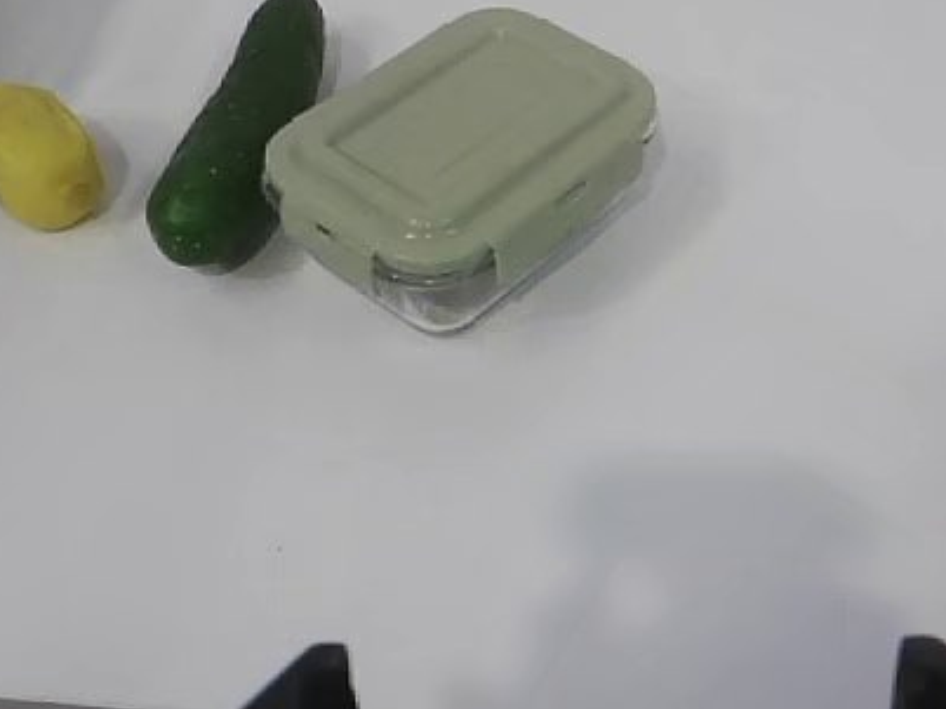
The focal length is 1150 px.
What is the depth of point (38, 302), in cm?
45.5
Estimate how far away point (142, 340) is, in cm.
44.6
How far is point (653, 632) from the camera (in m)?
0.378
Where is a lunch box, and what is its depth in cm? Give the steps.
Location: (464, 154)
Edges: (321, 262), (623, 61)
Apparent span = sqrt((623 - 321)^2 + (262 - 61)^2) = 363 px
Physical span: about 14.1 cm
Distance from the camera = focal length * physical span / apparent span = 1150 * 14.1 / 363 = 44.7 cm
